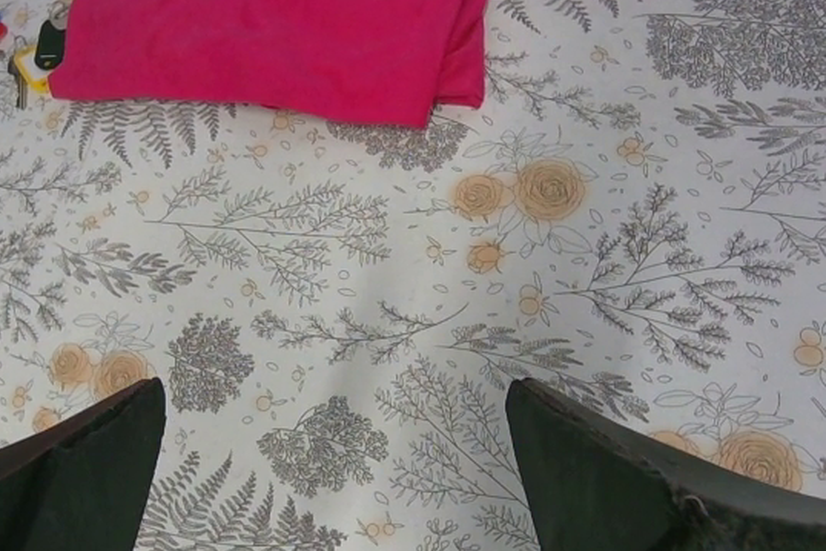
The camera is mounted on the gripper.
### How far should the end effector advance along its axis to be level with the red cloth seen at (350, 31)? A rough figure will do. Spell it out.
Thirty-one centimetres

